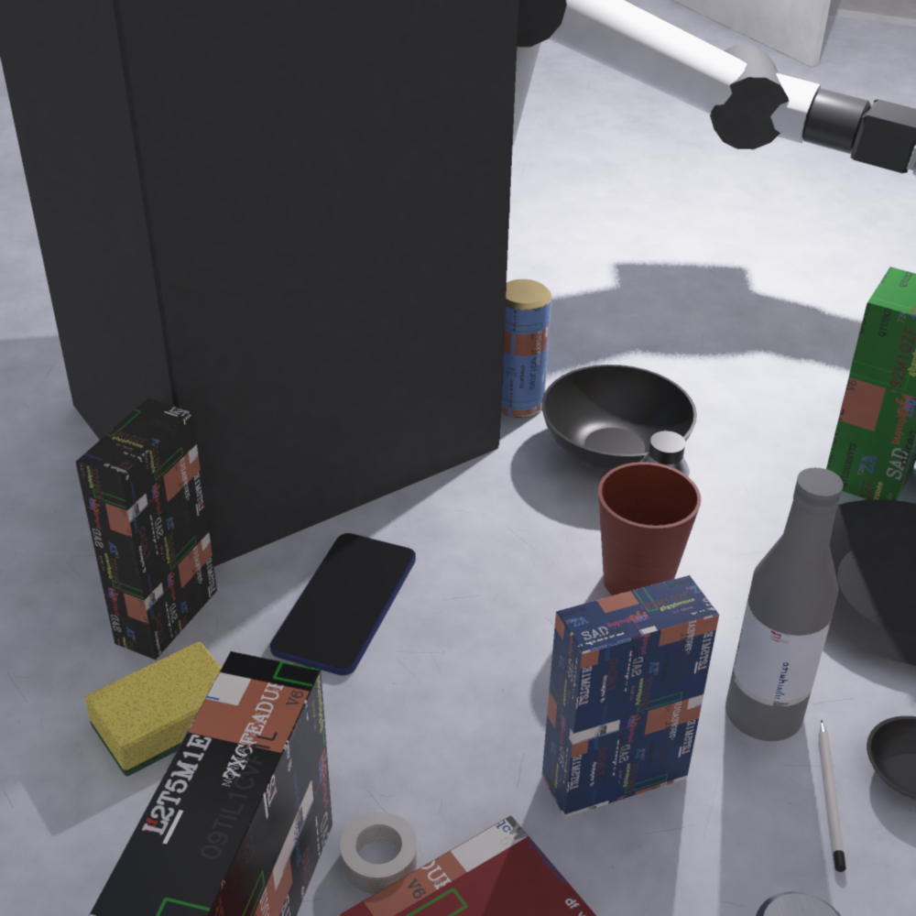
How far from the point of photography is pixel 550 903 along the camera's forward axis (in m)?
0.862

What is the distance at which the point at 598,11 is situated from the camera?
47.26 inches

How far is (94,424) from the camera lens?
4.133 ft

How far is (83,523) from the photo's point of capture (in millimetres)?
1169

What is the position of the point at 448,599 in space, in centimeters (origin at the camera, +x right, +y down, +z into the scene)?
(-0.8, 12.0, 110.0)

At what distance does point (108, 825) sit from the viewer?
918 millimetres

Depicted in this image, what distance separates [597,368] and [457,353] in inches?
7.48

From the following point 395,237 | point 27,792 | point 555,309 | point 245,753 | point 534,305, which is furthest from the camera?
point 555,309

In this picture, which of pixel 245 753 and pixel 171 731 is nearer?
pixel 245 753

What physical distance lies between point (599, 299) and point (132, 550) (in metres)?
0.702

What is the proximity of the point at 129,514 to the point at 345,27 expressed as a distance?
38.2cm

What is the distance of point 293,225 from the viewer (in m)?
0.985

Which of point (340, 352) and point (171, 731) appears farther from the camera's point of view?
point (340, 352)

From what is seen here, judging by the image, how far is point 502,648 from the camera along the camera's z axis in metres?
1.057

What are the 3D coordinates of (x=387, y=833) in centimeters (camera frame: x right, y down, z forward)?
(-4.9, 26.1, 90.5)

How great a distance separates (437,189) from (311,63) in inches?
6.54

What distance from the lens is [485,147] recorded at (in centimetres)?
105.3
